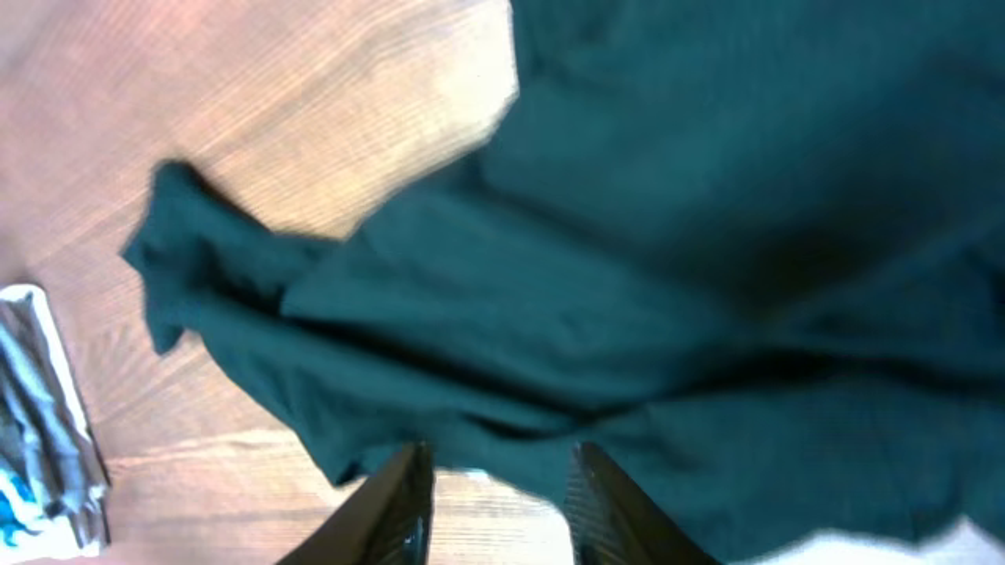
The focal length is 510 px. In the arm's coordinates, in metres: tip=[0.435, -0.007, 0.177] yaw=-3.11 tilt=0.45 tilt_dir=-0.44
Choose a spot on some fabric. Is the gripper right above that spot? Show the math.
Fabric: at (685, 283)
Spot straight below the gripper: (631, 289)
Error right in the image ≈ 0.022 m
Error up in the image ≈ 0.005 m
Image right, in the arm's axes = (cos(yaw), sin(yaw)) = (cos(-3.11), sin(-3.11)) = (-1.000, -0.032)
Image up, in the arm's axes = (-sin(yaw), cos(yaw)) = (0.032, -1.000)
Move = error right × image right + error up × image up = 0.022 × (-1.000, -0.032) + 0.005 × (0.032, -1.000) = (-0.022, -0.006) m
Target = tip + move = (0.435, -0.007) + (-0.022, -0.006) = (0.413, -0.013) m
Distance to move = √((-0.022)² + (-0.006)²) = 0.023 m
Lined up (within 0.02 m)? 0.023 ≥ 0.02, so no
